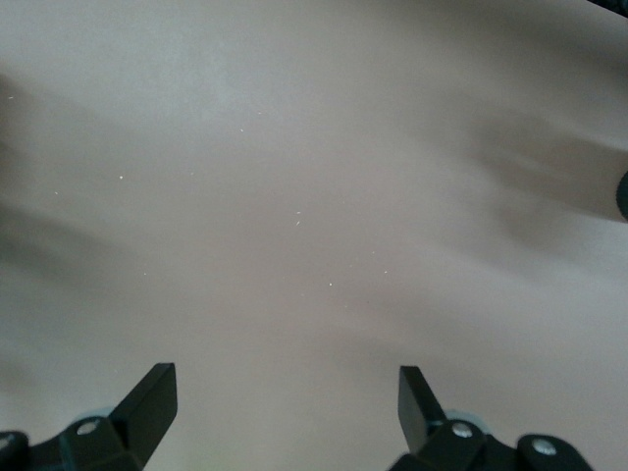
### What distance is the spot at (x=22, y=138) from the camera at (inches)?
About 22 inches.

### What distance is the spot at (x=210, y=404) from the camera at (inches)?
About 24 inches.

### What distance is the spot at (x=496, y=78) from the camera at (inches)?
About 20 inches.

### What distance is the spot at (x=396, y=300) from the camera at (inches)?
About 22 inches.

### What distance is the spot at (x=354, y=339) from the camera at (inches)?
About 23 inches.

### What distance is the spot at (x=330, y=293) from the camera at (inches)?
About 23 inches.

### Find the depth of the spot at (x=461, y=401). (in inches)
About 23 inches.

